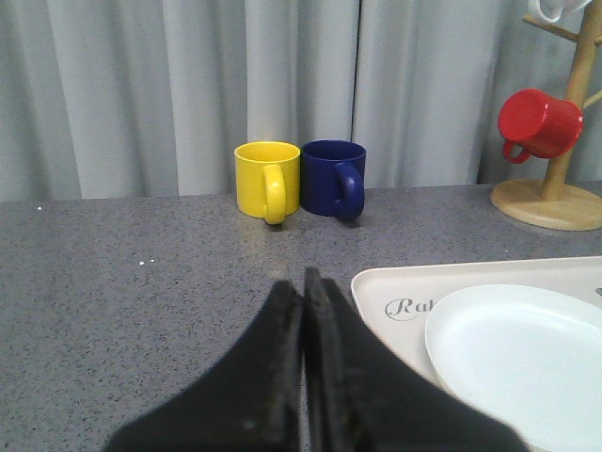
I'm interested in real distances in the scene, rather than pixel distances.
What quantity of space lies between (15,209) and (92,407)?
0.406m

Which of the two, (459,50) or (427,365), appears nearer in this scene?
(427,365)

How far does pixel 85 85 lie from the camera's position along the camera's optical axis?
60.5 cm

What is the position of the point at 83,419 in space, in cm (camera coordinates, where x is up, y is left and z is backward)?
(-15.1, 15.4, -32.7)

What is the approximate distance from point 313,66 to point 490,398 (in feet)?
1.505

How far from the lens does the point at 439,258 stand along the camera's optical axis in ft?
1.725

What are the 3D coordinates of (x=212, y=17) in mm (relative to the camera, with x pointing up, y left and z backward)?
(244, 117, -605)

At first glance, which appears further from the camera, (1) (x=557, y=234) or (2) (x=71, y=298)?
(1) (x=557, y=234)

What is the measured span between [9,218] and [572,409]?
2.144 feet

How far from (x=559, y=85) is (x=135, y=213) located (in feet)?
2.063

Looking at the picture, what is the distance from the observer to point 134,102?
0.648 meters

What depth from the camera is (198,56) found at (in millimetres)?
609

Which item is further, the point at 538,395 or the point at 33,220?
the point at 33,220

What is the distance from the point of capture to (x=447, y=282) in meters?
0.477

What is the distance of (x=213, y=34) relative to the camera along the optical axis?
0.613 meters

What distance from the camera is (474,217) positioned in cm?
61.7

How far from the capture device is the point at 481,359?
380mm

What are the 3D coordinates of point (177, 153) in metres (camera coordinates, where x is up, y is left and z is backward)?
(0.074, 0.178, -0.659)

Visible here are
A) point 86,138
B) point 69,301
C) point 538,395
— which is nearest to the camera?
point 538,395

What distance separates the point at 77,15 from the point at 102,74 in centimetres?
7.4

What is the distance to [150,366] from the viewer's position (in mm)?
373

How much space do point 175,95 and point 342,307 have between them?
1.885 feet

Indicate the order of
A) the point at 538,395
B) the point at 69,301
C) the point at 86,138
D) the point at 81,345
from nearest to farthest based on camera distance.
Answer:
the point at 538,395
the point at 81,345
the point at 69,301
the point at 86,138
